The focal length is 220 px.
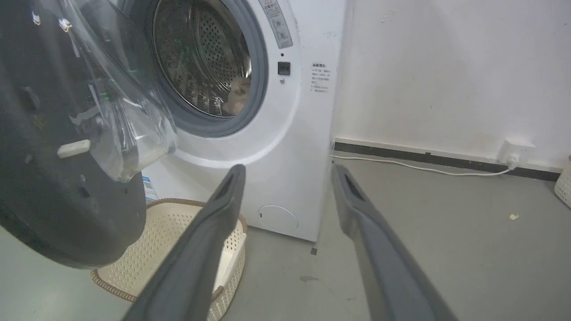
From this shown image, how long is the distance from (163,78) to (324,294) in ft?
2.213

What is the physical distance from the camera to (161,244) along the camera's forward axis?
610mm

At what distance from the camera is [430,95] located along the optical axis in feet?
2.633

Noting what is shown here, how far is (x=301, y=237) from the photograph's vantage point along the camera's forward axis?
615 millimetres

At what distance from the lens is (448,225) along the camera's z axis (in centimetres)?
68.6

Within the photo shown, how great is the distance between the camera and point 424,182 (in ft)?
2.803

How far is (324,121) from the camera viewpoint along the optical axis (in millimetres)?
401

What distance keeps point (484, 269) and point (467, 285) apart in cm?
8.3

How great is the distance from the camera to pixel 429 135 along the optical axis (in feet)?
2.893

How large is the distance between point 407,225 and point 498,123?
1.805ft

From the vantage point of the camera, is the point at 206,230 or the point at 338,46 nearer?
the point at 206,230

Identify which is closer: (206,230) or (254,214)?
(206,230)

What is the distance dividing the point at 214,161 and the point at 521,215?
1.019 metres

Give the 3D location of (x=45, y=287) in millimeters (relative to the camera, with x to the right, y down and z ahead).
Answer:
(-629, 338, 528)

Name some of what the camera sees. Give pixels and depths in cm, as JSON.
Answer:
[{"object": "basket", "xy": [157, 245], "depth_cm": 59.6}, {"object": "wall socket", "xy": [515, 151], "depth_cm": 79.2}]

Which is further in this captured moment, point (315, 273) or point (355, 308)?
point (315, 273)

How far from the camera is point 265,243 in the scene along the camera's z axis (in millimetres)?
644

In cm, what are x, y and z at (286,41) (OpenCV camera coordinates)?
(0.3, -19.7, 36.2)
